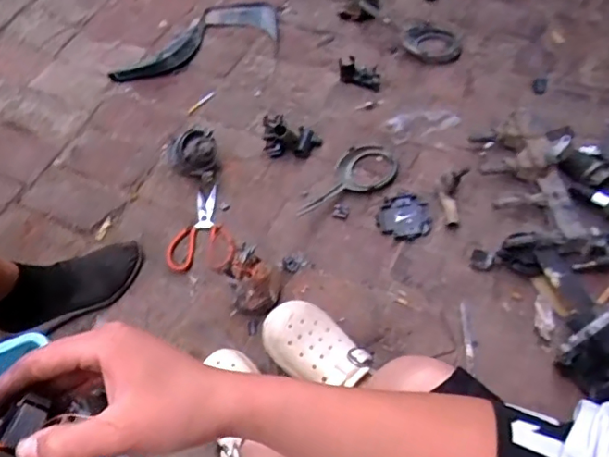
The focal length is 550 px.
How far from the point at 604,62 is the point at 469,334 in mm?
696

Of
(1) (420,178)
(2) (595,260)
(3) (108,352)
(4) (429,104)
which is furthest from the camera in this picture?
(4) (429,104)

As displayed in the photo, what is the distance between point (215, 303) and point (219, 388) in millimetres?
677

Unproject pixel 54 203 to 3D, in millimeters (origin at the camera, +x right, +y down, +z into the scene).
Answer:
(-514, -52, 1126)

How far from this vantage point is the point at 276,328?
31.10 inches

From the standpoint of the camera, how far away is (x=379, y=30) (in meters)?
1.254

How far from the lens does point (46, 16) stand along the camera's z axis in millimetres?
1435

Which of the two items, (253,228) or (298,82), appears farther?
(298,82)

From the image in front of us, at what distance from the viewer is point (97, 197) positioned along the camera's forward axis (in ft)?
3.729

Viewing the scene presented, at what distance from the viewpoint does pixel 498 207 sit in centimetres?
100.2

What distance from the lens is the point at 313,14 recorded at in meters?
1.272

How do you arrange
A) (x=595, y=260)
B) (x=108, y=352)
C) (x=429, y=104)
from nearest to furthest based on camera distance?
(x=108, y=352), (x=595, y=260), (x=429, y=104)

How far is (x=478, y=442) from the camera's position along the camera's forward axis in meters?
0.326

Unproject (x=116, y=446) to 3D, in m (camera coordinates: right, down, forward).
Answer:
(-0.098, 0.113, 0.285)

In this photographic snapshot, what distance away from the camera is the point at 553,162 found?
1.024 metres

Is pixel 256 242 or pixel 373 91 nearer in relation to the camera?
pixel 256 242

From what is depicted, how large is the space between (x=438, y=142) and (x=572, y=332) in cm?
45.4

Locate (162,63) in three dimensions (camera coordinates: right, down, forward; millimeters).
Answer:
(-322, -374, 1243)

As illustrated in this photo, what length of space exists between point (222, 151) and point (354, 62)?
34.9 centimetres

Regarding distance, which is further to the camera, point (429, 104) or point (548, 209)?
point (429, 104)

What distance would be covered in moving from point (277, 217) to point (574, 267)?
1.737 feet

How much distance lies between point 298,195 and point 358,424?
761mm

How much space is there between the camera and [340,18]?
1.256 meters
